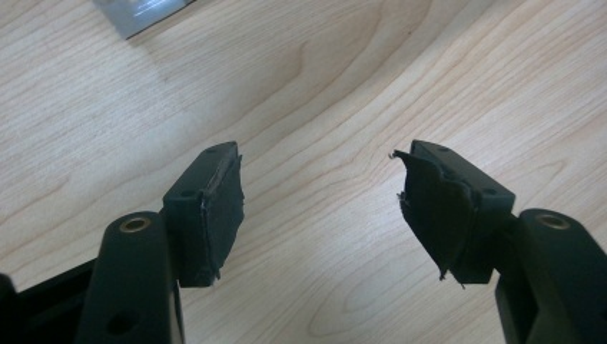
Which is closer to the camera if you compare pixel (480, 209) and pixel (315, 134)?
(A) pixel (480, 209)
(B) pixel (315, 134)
A
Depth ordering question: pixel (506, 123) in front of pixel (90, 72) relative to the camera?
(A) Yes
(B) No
B
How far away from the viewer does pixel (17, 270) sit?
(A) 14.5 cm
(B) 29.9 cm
A
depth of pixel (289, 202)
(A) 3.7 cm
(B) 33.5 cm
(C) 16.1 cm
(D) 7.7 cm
C
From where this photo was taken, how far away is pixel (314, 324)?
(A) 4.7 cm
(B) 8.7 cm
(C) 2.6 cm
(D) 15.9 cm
D
